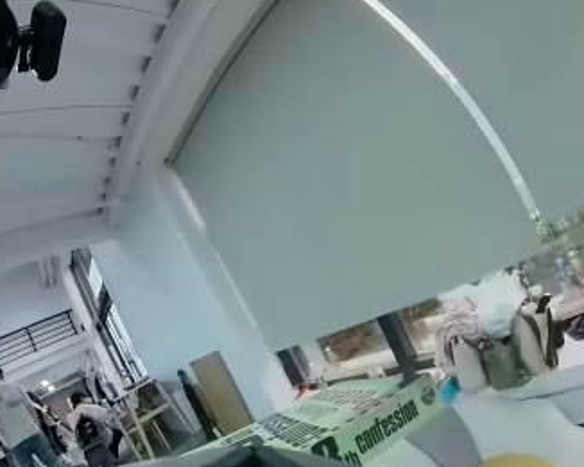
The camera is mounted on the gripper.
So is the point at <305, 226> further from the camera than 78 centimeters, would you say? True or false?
True.
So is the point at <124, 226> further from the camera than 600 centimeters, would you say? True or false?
False.
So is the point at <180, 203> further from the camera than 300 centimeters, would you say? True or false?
False.
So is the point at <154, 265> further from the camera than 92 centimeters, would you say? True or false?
True.
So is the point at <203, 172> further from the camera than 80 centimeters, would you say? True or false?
True.
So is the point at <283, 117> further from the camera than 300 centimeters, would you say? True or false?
False.
